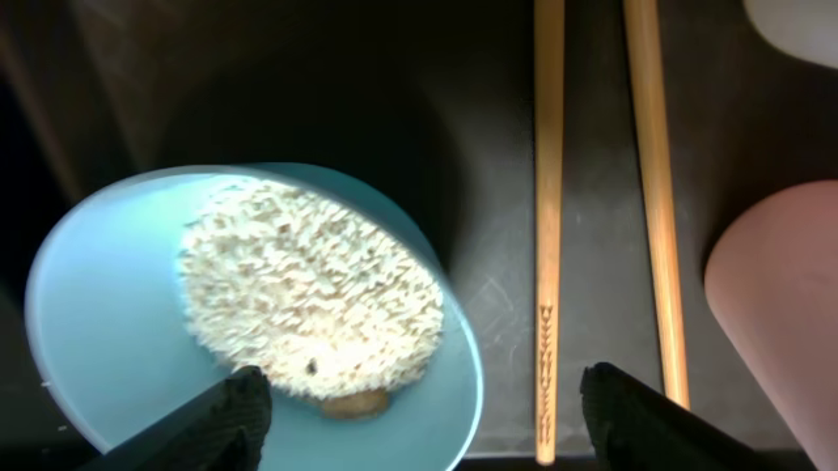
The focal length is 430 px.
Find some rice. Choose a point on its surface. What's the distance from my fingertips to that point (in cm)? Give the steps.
Where the fingertips would meet: at (418, 386), depth ≈ 9.5 cm
Rice: at (312, 295), depth ≈ 14.4 cm
Forward = object depth - fingertip depth = 14.4 - 9.5 = 4.9 cm
Right of the fingertips ≈ -3.6 cm
Down from the fingertips ≈ -1.4 cm
Total distance = sqrt(forward^2 + right^2 + down^2) = sqrt(4.9^2 + (-3.6)^2 + (-1.4)^2) = 6.2 cm
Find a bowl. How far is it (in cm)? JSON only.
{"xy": [126, 366], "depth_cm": 12.6}
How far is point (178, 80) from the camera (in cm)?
12.6
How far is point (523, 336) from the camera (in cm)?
15.6
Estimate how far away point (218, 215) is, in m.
0.135
